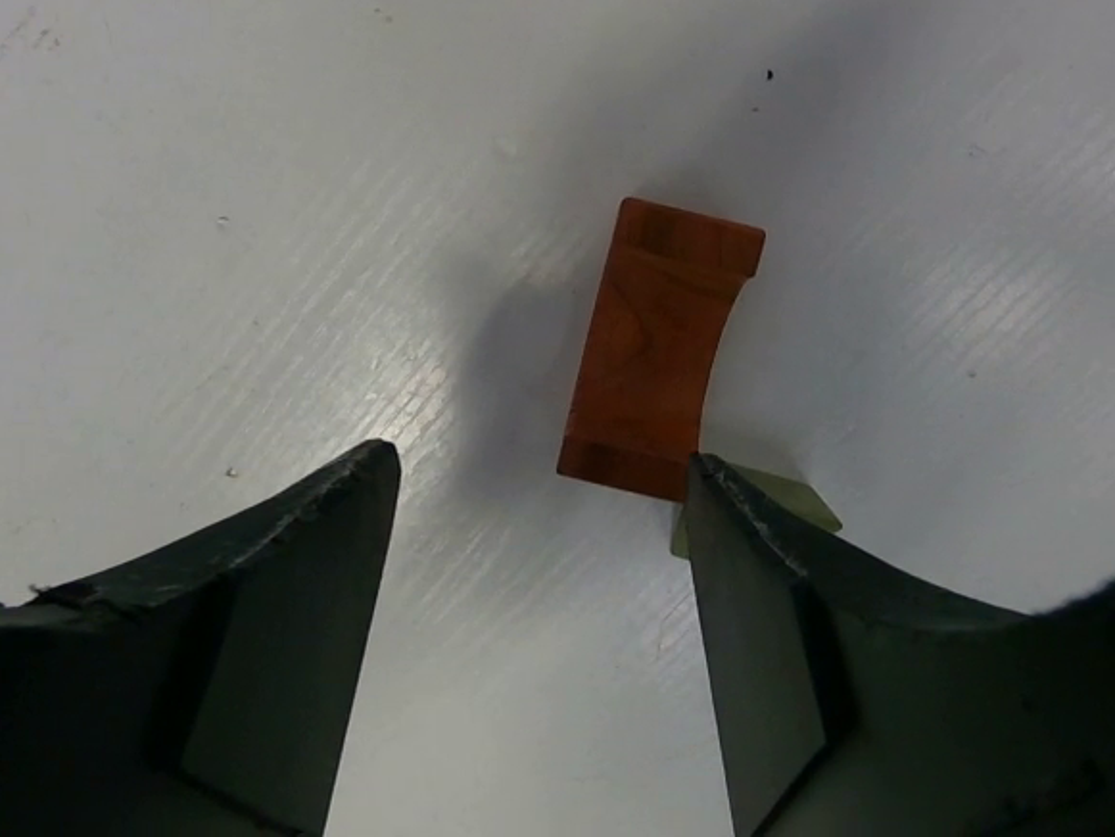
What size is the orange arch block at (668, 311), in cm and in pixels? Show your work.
True span ≈ 6.1 cm
Endpoints: (623, 489), (694, 214)
Apparent span = sqrt((694 - 623)^2 + (489 - 214)^2) = 284 px
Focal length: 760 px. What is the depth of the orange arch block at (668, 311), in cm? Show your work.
Distance from the camera = focal length * true span / apparent span = 760 * 6.1 / 284 = 16.3 cm
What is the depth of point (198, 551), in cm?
9.0
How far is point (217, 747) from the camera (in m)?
0.08
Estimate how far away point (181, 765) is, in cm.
7.0
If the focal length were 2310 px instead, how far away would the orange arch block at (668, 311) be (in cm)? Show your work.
Distance from the camera = focal length * true span / apparent span = 2310 * 6.1 / 284 = 49.6 cm
